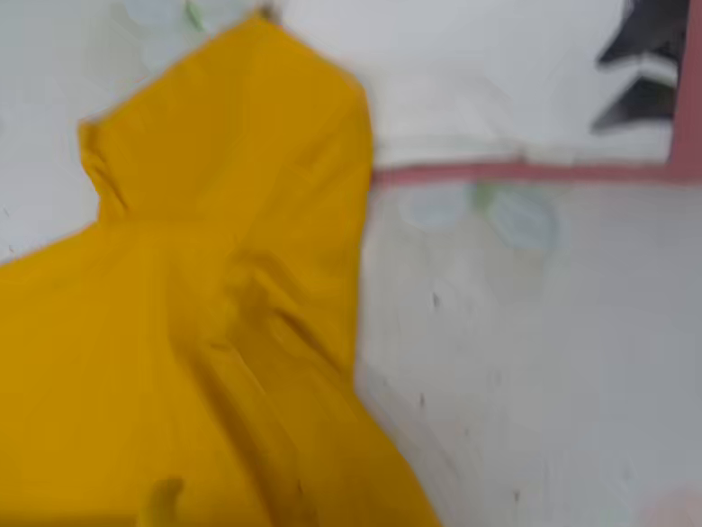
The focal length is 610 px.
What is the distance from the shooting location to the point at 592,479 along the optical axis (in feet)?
1.127

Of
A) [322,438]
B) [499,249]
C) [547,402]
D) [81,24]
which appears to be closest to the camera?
[322,438]

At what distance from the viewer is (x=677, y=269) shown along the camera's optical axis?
0.377 meters

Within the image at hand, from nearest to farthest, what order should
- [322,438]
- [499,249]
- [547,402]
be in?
1. [322,438]
2. [547,402]
3. [499,249]

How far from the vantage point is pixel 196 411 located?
0.342 m

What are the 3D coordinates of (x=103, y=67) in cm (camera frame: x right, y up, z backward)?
(-19.1, 14.3, -43.8)

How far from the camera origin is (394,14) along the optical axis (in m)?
0.377

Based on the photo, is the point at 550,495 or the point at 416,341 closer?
the point at 550,495

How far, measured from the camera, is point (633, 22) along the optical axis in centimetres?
35.8

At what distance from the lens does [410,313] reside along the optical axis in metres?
0.372

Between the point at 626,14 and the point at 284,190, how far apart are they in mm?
189

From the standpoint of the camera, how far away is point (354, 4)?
380 mm

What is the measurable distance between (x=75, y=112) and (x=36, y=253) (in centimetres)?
11.1

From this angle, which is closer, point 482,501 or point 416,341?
point 482,501

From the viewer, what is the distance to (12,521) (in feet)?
1.088

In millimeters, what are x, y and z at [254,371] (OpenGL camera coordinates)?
(-57, -59, -345)

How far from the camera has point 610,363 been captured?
14.26 inches

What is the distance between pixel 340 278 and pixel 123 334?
5.54 inches

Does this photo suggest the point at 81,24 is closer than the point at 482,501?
No

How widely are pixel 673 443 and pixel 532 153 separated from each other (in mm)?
149

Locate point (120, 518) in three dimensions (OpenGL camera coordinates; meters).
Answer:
(-0.134, -0.141, -0.330)

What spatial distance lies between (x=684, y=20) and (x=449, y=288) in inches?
6.54

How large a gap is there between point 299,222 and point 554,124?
0.459 ft
